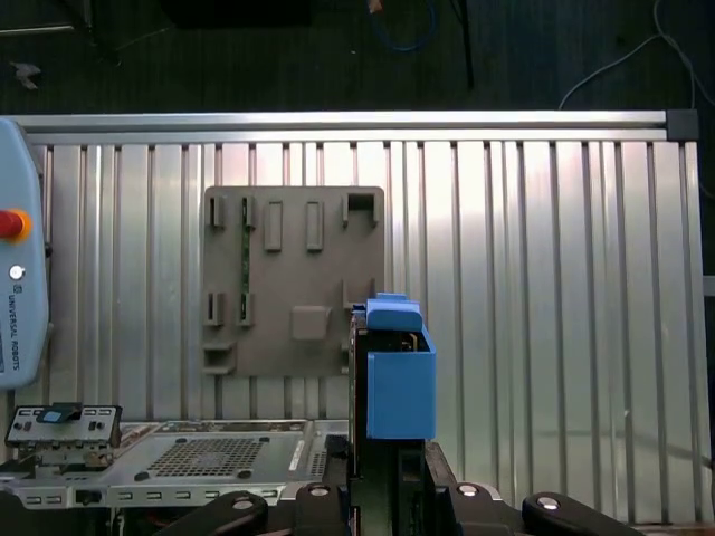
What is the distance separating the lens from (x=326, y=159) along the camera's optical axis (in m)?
0.521

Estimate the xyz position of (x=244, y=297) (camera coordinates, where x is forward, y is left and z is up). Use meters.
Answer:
(0.485, 0.125, -0.026)

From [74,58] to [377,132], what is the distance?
1.301m

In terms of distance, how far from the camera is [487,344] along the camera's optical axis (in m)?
0.516

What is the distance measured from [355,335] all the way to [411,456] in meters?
0.038

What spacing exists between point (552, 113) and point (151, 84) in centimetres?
124.3

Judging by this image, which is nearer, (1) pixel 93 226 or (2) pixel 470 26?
(1) pixel 93 226

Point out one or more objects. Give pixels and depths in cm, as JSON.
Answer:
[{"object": "grey fixture plate", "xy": [293, 283], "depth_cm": 50.4}]

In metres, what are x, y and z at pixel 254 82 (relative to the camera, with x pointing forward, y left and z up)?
(1.344, 0.317, 0.586)

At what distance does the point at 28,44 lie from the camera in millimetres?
1337

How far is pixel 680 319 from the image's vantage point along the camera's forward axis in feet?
1.715

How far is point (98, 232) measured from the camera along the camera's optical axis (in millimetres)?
513

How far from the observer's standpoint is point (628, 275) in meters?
0.523

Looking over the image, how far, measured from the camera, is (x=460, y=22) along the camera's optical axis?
1302 mm

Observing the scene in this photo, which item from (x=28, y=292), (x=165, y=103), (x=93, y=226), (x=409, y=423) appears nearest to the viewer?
(x=409, y=423)

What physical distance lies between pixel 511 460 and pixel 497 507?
0.460 metres

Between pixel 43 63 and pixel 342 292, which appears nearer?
pixel 342 292

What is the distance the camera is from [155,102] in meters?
1.333
